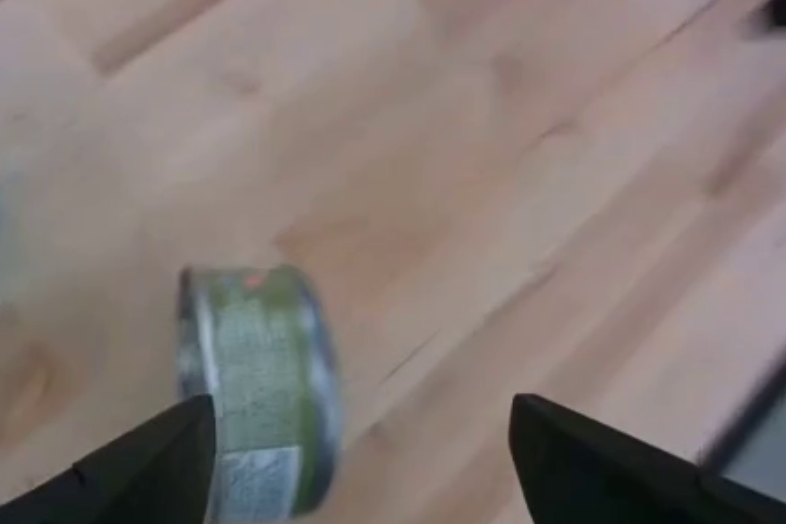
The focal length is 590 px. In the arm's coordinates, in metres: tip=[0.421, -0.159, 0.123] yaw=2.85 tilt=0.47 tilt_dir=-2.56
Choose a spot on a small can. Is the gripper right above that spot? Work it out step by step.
Small can: at (256, 352)
Where the gripper would land: (293, 385)
Offset right in the image ≈ -0.010 m
Offset up in the image ≈ 0.009 m
Image right, in the arm's axes = (cos(yaw), sin(yaw)) = (cos(2.85), sin(2.85)) = (-0.958, 0.287)
Image up, in the arm's axes = (-sin(yaw), cos(yaw)) = (-0.287, -0.958)
Move = offset right * image right + offset up * image up = -0.010 * (-0.958, 0.287) + 0.009 * (-0.287, -0.958) = (0.007, -0.011) m
Goal = tip + move = (0.421, -0.159) + (0.007, -0.011) = (0.428, -0.170) m
Length of the move = sqrt(0.007^2 + (-0.011)^2) = 0.013 m
Lined up (within 0.02 m)? 0.013 < 0.02, so yes
